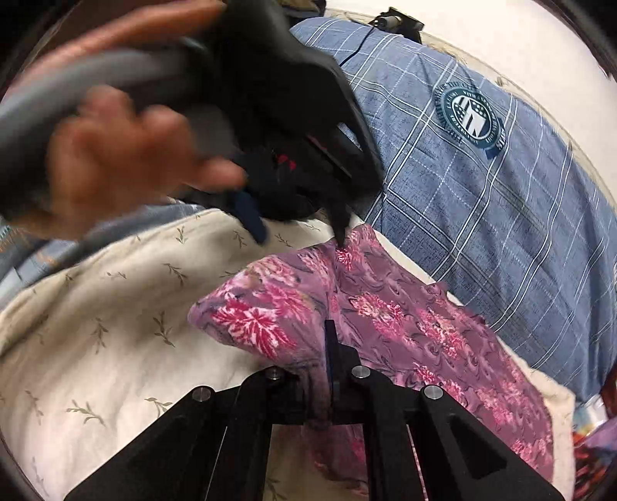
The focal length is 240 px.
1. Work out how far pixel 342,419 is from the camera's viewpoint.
6.7 cm
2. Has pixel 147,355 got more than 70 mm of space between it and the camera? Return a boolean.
true
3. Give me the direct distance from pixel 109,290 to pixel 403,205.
37.8 cm
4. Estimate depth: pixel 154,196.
8.0 cm
